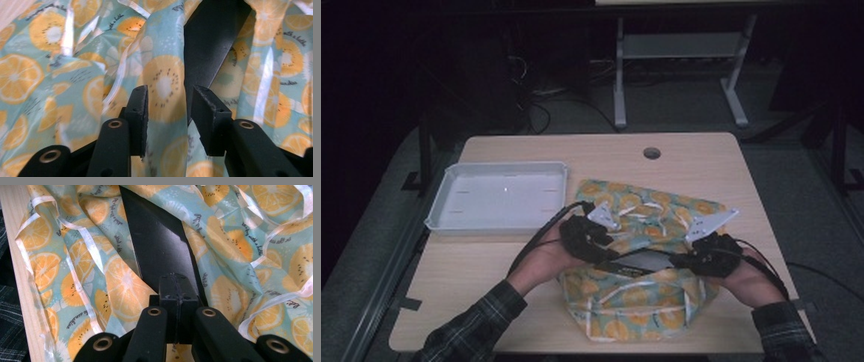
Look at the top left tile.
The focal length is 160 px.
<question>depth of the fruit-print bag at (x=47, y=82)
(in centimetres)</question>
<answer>15.1cm from the camera.</answer>
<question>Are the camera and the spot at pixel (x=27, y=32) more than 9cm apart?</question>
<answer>yep</answer>
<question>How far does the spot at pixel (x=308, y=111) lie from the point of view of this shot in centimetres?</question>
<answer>About 17.4cm from the camera.</answer>
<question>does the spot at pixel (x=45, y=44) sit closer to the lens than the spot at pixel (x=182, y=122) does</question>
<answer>nope</answer>
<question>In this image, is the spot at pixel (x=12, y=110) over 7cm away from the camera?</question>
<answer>yep</answer>
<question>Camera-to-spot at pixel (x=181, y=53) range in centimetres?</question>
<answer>About 11.6cm.</answer>
